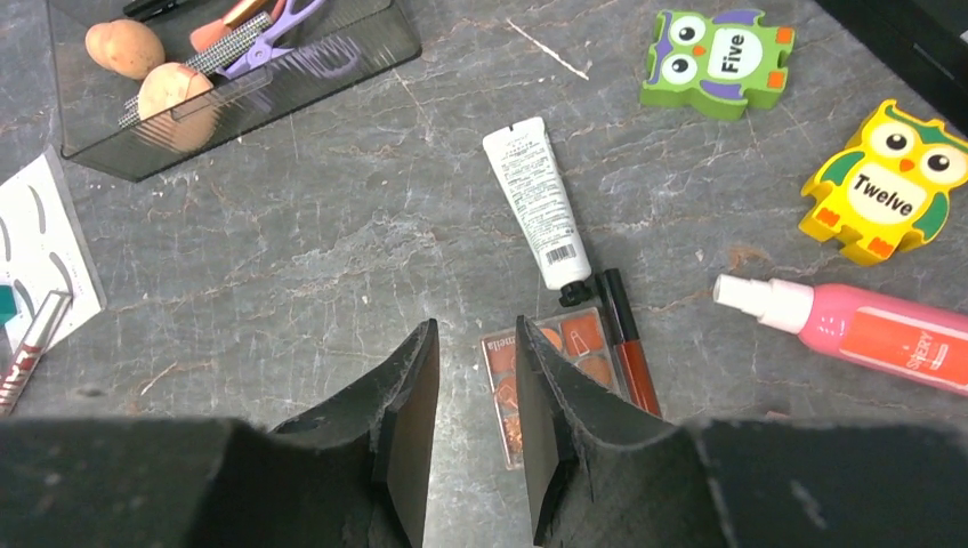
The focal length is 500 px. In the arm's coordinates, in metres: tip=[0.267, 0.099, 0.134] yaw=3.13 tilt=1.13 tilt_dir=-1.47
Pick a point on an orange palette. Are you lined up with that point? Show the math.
Orange palette: at (573, 331)
Spot straight below the gripper: (535, 356)
Offset right in the picture ≈ 0.022 m
Offset up in the picture ≈ 0.011 m
Picture right, in the arm's axes = (cos(yaw), sin(yaw)) = (cos(3.13), sin(3.13)) = (-1.000, 0.012)
Picture up, in the arm's axes = (-sin(yaw), cos(yaw)) = (-0.012, -1.000)
Move = offset right × picture right + offset up × picture up = 0.022 × (-1.000, 0.012) + 0.011 × (-0.012, -1.000) = (-0.022, -0.011) m
Goal = tip + move = (0.267, 0.099) + (-0.022, -0.011) = (0.245, 0.088) m
Distance to move = √((-0.022)² + (-0.011)²) = 0.025 m
Lined up (within 0.02 m)? 0.025 ≥ 0.02, so no
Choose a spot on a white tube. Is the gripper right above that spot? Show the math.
White tube: at (518, 151)
Spot straight below the gripper: (535, 356)
Offset right in the picture ≈ -0.005 m
Offset up in the picture ≈ 0.117 m
Picture right, in the arm's axes = (cos(yaw), sin(yaw)) = (cos(3.13), sin(3.13)) = (-1.000, 0.012)
Picture up, in the arm's axes = (-sin(yaw), cos(yaw)) = (-0.012, -1.000)
Move = offset right × picture right + offset up × picture up = -0.005 × (-1.000, 0.012) + 0.117 × (-0.012, -1.000) = (0.004, -0.117) m
Goal = tip + move = (0.267, 0.099) + (0.004, -0.117) = (0.271, -0.018) m
Distance to move = √(0.004² + (-0.117)²) = 0.117 m
Lined up (within 0.02 m)? 0.117 ≥ 0.02, so no
